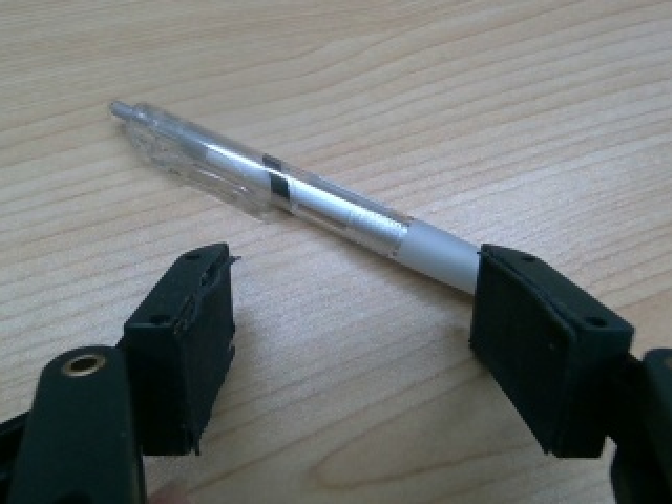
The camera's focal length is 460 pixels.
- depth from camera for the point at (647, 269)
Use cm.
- 12.1 cm
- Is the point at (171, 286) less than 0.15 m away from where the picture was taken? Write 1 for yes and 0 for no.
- 1
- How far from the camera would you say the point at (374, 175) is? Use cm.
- 13.2 cm
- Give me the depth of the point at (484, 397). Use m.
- 0.103 m
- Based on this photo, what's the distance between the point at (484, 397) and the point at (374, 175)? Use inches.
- 2.6 in
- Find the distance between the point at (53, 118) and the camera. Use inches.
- 5.4 in
